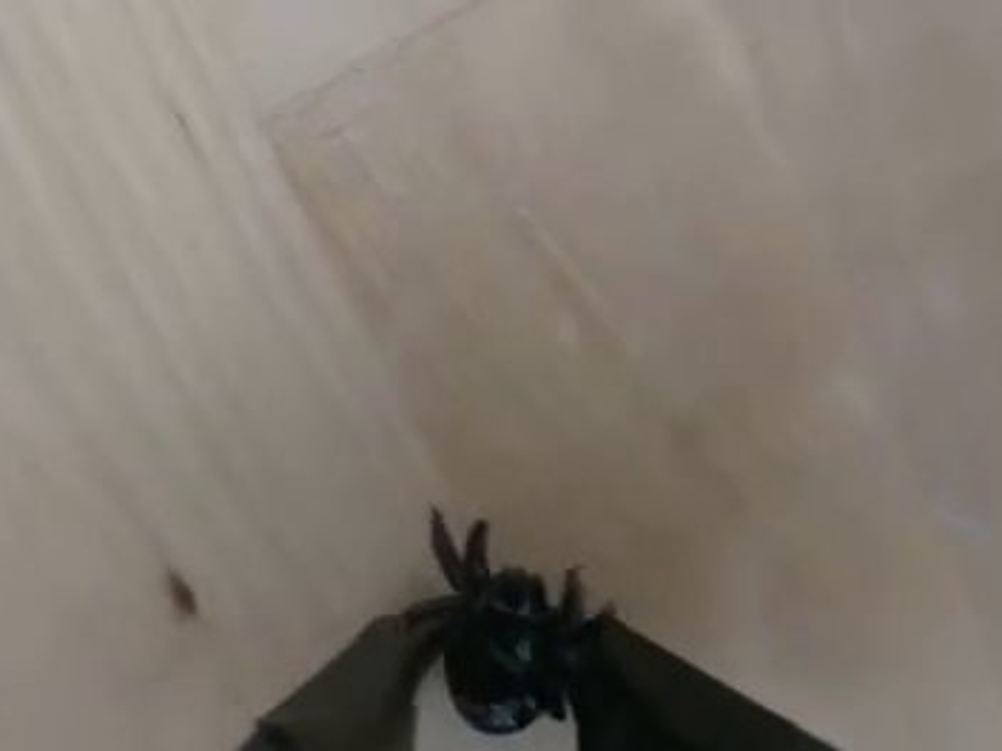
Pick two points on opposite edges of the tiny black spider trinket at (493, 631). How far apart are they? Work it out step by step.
Physical size ~ 1.8 cm
Edge pixels: (425, 601), (576, 667)
Size in pixels = sqrt((576 - 425)**2 + (667 - 601)**2) = 165 px
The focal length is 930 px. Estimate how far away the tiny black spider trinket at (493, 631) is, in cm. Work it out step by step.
Depth = focal length * physical size / size in pixels = 930 * 1.8 / 165 = 10.1 cm
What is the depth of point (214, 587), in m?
0.100
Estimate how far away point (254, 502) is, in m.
0.097
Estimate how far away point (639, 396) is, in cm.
9.2
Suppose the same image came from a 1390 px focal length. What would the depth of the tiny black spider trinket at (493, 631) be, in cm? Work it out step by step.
Depth = focal length * physical size / size in pixels = 1390 * 1.8 / 165 = 15.2 cm
